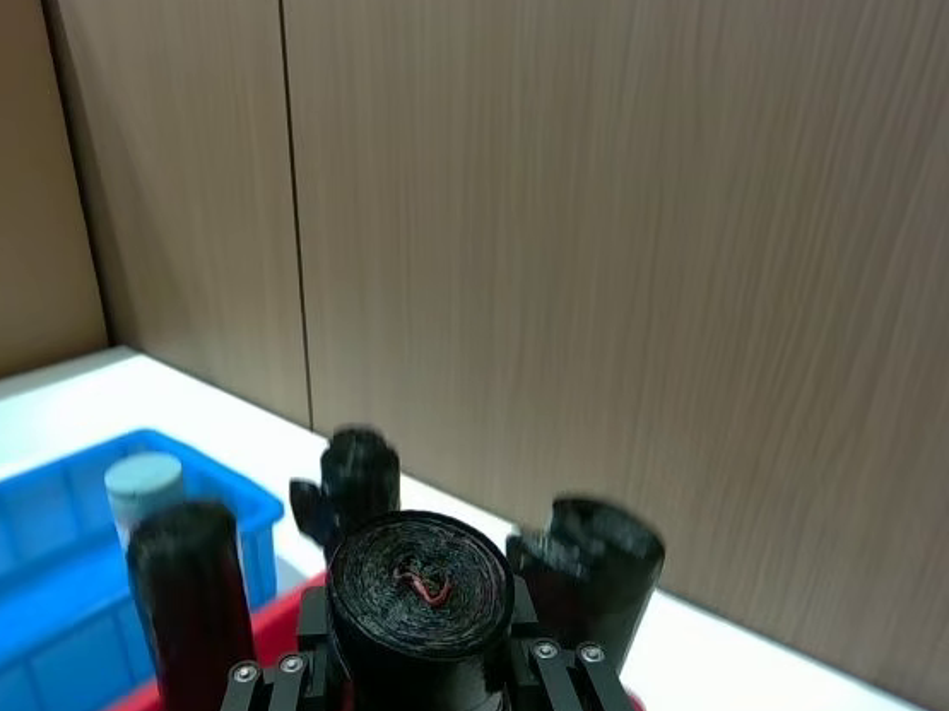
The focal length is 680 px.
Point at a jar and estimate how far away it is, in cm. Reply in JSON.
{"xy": [144, 493], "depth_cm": 42.9}
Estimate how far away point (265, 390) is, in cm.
71.6
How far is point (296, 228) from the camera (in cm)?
60.1
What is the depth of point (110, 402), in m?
0.755
